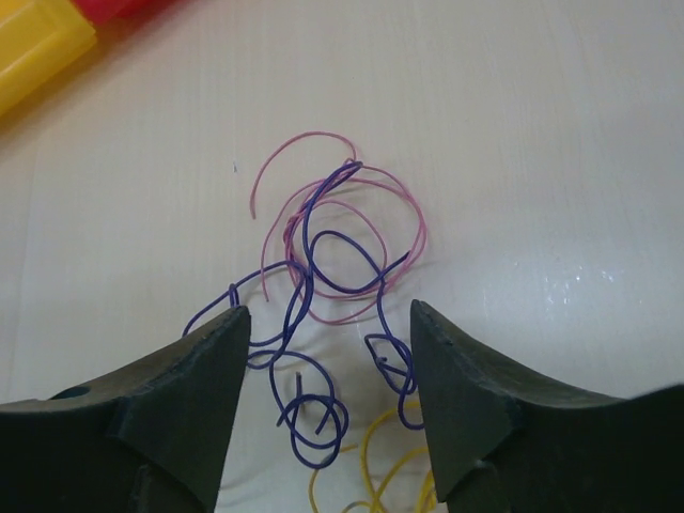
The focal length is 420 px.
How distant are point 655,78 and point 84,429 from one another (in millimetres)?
239

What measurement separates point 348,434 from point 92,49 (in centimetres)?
28.2

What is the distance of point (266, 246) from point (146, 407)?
0.465 ft

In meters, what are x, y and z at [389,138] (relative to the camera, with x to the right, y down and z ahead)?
(0.022, -0.060, 0.208)

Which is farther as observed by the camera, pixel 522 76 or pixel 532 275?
pixel 522 76

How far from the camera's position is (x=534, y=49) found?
201 millimetres

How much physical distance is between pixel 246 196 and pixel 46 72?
0.491 ft

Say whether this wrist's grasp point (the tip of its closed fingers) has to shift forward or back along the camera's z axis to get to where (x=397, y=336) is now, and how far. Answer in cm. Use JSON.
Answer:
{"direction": "forward", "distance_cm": 3.7}

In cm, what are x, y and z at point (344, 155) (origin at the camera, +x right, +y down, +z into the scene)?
(0.0, -5.2, 21.2)

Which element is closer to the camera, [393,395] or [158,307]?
[393,395]

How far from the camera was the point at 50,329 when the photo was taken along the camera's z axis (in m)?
0.229

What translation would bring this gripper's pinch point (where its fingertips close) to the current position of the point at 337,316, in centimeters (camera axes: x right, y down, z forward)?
(0.2, 0.7, 4.5)

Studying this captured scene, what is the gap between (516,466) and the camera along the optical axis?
0.198 ft

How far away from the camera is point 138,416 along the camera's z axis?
0.070 metres

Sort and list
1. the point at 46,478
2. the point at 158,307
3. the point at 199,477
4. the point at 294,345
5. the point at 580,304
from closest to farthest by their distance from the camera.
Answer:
1. the point at 46,478
2. the point at 199,477
3. the point at 580,304
4. the point at 294,345
5. the point at 158,307

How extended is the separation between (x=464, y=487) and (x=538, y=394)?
3.0 cm

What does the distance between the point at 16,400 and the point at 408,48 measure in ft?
0.916

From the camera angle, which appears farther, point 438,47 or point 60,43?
point 60,43

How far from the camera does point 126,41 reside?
10.43 inches

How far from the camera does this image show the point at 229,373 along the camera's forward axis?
0.122 meters

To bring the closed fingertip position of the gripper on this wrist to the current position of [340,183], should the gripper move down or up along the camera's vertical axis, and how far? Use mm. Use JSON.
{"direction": "up", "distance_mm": 55}

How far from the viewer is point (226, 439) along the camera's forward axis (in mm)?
119

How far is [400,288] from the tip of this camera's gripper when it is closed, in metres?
0.052

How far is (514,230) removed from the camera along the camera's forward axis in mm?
185

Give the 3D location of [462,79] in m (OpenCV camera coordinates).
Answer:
(0.058, -0.088, 0.206)

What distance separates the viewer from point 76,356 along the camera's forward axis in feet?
0.727

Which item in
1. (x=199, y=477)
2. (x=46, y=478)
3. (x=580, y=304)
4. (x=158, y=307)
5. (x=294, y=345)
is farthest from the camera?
(x=158, y=307)
